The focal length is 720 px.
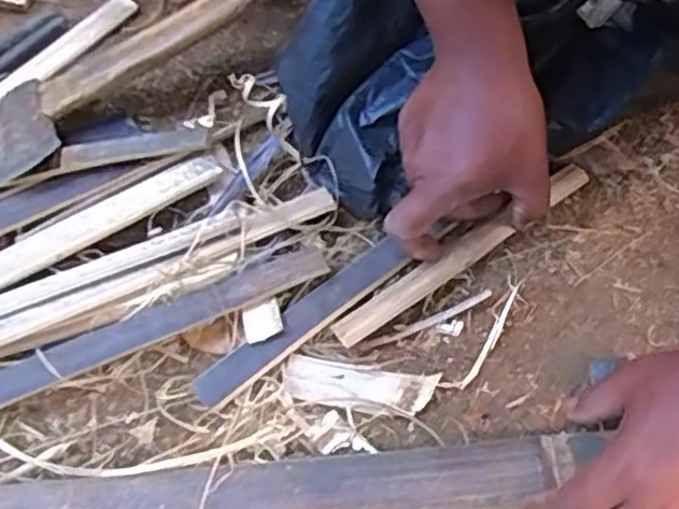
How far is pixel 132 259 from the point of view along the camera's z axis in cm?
49.9

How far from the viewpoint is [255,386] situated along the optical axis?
1.537 ft

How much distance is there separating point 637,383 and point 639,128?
245 millimetres

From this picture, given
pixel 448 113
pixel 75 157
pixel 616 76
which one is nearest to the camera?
pixel 448 113

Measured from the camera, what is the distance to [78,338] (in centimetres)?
48.4

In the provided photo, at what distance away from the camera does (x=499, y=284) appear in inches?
19.13

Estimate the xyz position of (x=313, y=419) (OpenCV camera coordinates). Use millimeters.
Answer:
(-13, 105, 465)

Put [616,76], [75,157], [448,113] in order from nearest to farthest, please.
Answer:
[448,113]
[616,76]
[75,157]

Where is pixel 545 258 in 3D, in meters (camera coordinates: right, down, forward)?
(0.146, 0.003, 0.489)

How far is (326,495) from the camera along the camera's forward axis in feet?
1.356

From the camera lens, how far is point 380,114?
494mm

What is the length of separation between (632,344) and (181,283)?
0.295m

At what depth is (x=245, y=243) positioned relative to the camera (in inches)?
19.61

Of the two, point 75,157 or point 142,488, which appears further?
point 75,157

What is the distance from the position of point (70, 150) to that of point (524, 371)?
0.341 m

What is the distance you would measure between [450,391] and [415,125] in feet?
0.558

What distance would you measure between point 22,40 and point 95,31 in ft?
0.167

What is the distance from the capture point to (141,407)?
48.8cm

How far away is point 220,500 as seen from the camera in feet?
1.373

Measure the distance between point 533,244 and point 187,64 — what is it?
294 mm

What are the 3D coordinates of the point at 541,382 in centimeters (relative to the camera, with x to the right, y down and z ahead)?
(13.3, 8.4, 45.1)

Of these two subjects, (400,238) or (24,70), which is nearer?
(400,238)

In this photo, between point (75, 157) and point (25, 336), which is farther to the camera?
point (75, 157)
